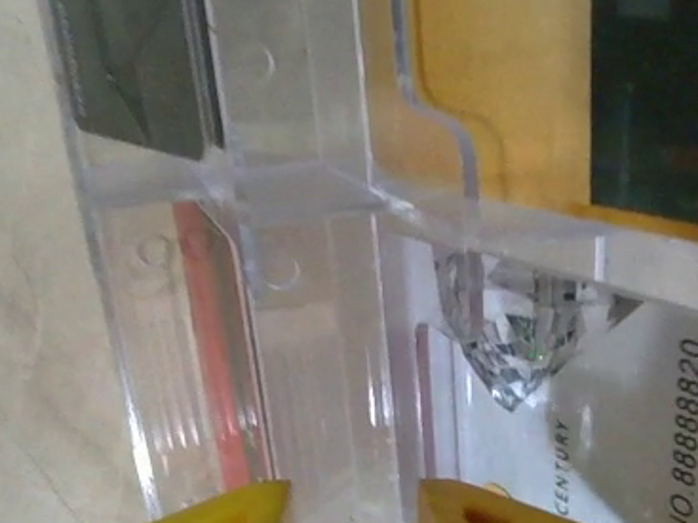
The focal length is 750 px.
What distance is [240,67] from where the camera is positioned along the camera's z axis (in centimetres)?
9.2

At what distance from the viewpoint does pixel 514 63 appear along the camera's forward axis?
0.272 feet

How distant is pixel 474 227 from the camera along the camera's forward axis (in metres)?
0.10

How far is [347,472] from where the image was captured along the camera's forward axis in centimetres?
12.1

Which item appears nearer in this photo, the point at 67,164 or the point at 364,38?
the point at 364,38

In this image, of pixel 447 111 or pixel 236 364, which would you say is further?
pixel 236 364

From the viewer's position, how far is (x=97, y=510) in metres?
0.17

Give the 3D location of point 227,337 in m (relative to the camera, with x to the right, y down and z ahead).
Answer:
(-0.026, 0.016, 0.162)

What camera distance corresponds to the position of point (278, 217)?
101 mm

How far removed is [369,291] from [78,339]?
7.8cm

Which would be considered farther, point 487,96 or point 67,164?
point 67,164

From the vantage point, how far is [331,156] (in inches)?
3.97

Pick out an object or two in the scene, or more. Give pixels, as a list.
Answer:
- clear compartment box (295, 164)

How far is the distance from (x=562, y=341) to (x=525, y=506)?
0.02 m

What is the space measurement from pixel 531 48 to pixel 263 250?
4.4 cm

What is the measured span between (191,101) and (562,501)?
0.07 metres

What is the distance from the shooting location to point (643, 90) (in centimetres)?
7.3

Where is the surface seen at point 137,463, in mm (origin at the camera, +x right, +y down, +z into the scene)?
(-48, 46, 170)
